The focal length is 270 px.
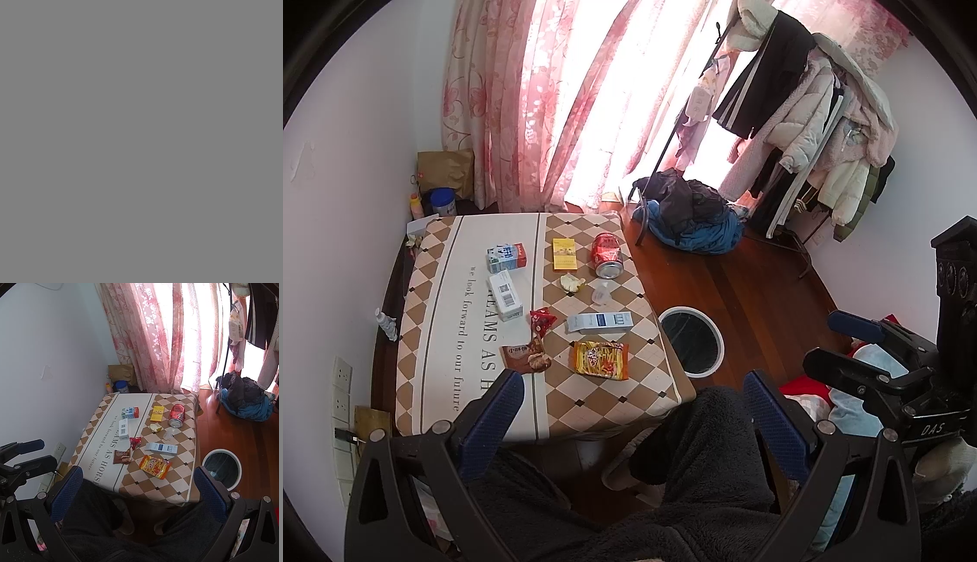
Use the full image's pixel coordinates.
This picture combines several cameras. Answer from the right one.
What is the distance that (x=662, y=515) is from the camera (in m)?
0.291

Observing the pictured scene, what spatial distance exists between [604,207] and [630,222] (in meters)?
0.184

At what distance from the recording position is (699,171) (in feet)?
4.738

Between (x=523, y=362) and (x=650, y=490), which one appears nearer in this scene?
(x=523, y=362)

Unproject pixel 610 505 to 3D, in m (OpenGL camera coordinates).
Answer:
(-0.070, -0.700, -0.665)

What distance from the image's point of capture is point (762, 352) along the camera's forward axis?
4.003ft

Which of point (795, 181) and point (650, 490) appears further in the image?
point (795, 181)

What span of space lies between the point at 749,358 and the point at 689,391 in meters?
0.787

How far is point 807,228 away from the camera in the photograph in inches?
69.53

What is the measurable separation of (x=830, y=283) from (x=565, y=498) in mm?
2177

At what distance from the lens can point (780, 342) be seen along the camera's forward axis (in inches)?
51.09

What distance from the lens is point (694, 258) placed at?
1458 mm

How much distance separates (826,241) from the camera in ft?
5.460

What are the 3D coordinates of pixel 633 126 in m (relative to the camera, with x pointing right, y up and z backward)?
(0.008, 0.801, -1.094)

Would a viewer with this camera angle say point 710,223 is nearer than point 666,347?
No

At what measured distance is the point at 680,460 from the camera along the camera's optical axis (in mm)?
434

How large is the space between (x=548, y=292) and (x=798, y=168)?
3.609 feet
